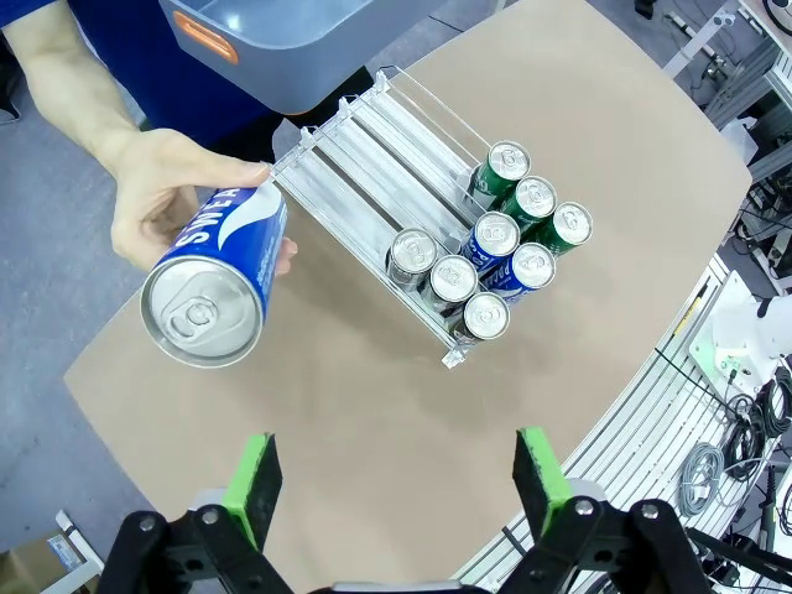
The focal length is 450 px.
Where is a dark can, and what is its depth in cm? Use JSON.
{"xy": [411, 256], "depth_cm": 48.2}
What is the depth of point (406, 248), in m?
0.483
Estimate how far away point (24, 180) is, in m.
1.418
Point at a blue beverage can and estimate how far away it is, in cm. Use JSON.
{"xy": [493, 238], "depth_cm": 47.2}
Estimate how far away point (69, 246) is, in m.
1.405
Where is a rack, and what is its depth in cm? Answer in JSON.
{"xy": [389, 166], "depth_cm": 61.9}
